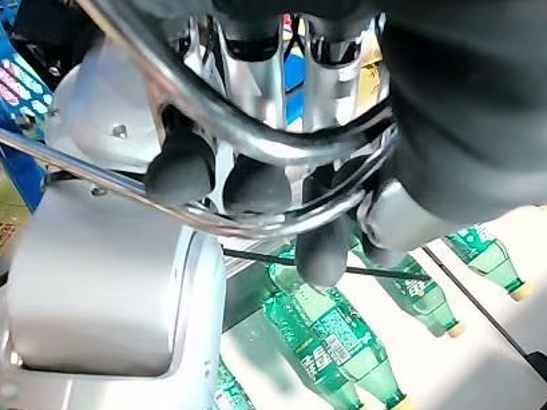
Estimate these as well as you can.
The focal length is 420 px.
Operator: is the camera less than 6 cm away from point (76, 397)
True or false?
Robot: False.
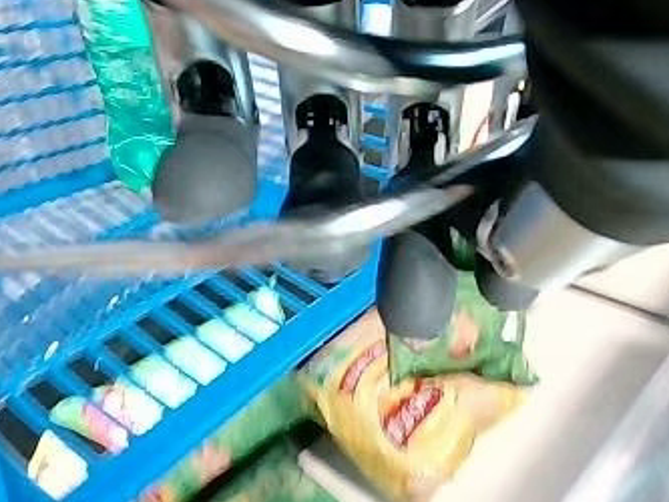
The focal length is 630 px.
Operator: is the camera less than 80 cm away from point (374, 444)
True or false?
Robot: True.
